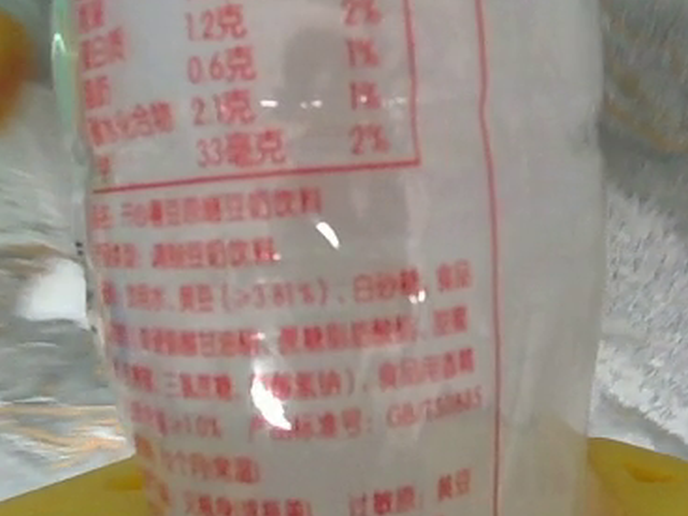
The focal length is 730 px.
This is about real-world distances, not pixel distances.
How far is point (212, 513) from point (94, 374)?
0.153 meters

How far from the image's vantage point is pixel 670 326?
200mm

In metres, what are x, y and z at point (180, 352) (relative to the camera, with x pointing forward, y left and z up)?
(0.058, 0.013, -0.007)

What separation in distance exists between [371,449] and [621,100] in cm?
17.3

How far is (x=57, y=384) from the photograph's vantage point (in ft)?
0.649

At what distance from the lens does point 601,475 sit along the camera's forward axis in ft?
0.261

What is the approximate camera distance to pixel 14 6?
19.5 cm

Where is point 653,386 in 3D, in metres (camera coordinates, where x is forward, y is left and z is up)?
(0.201, -0.086, -0.035)

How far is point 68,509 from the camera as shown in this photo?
0.076m

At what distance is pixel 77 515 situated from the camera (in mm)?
75

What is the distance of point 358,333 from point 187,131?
0.067 ft

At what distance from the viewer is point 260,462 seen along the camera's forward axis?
0.055m

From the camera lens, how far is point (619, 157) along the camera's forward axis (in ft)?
0.652

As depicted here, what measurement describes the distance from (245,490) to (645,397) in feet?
0.568

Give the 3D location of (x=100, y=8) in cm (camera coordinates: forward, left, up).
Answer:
(6.1, 2.0, 2.1)

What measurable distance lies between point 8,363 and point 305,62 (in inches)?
6.70

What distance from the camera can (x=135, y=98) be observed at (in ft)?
0.194
